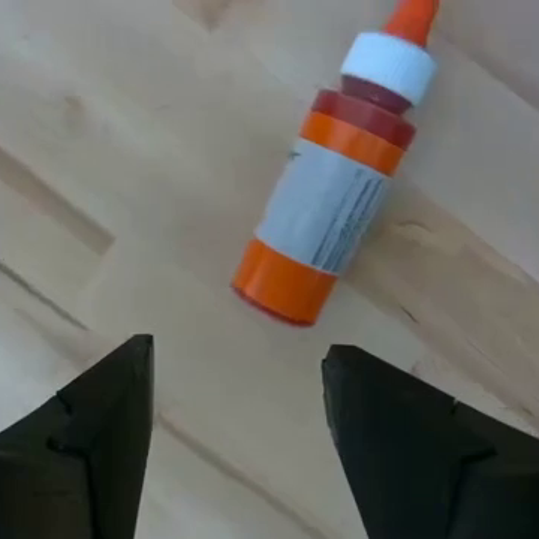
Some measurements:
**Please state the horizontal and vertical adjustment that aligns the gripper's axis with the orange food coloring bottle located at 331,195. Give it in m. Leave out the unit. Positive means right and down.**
(0.032, -0.026)

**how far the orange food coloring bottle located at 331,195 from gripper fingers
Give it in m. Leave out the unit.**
0.071

